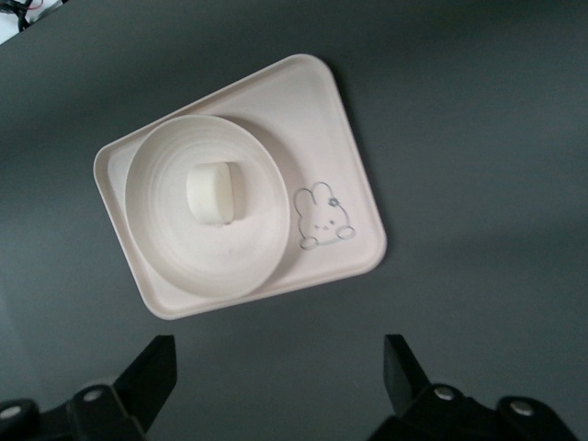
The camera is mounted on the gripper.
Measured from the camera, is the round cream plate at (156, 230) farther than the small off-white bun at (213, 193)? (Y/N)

Y

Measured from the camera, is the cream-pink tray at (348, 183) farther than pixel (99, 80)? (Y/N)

N

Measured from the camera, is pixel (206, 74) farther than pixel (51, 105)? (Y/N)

N

